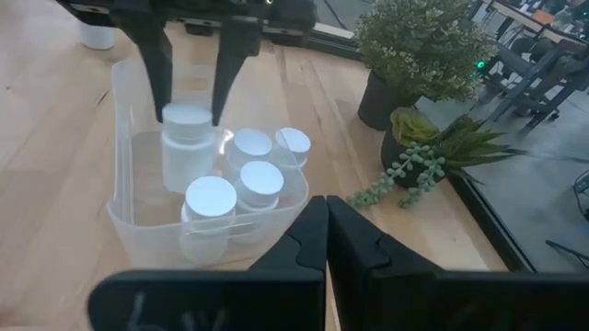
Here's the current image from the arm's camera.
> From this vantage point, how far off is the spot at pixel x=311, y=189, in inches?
It's 13.8 inches away.
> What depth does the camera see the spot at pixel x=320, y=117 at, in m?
Its depth is about 0.473 meters.
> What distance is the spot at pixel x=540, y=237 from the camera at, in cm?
About 196.2 centimeters from the camera.
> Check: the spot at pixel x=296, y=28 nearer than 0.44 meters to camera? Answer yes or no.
yes
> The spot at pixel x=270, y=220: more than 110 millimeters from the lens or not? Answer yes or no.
yes
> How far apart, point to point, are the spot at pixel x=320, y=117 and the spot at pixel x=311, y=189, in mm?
About 162 millimeters.
